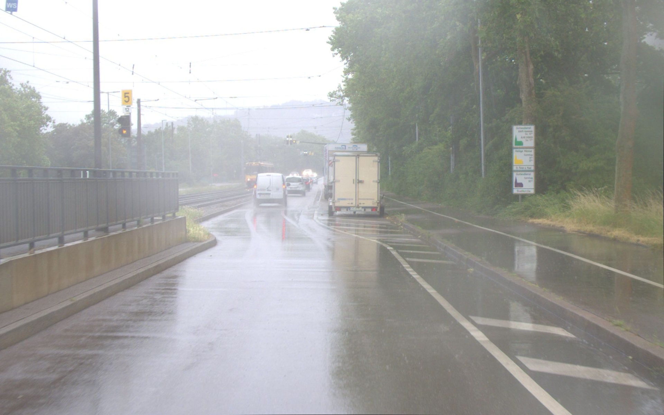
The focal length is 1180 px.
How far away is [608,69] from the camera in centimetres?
4486

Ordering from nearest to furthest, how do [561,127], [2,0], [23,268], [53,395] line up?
[53,395] < [23,268] < [2,0] < [561,127]

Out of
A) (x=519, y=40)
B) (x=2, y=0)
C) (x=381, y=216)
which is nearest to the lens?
(x=2, y=0)

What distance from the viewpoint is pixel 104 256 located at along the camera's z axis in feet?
53.9

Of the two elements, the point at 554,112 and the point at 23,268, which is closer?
the point at 23,268

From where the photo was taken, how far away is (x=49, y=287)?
44.2 feet

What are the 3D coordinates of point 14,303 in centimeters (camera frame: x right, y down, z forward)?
(-320, 101, 1203)

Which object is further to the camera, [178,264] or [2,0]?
[2,0]

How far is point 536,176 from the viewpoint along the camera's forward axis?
39.0 meters

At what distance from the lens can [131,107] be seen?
29165 mm

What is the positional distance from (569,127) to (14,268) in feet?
98.3

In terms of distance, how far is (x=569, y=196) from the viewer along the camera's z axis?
37.5 meters

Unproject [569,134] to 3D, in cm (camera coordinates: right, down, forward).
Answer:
(786, -225, 3897)

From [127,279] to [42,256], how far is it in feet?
9.61

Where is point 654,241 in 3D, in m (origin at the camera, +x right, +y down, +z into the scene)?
(6.50, 0.76, 23.70)

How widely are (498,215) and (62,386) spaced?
3155cm

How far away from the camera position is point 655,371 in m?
8.98

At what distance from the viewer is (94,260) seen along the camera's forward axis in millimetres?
15699

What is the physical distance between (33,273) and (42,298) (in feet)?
1.15

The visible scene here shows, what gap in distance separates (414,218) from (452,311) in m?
3.72

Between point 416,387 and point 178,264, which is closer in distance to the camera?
point 416,387

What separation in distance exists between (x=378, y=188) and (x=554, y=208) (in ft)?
40.8

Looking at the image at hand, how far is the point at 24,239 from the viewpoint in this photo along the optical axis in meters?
12.9
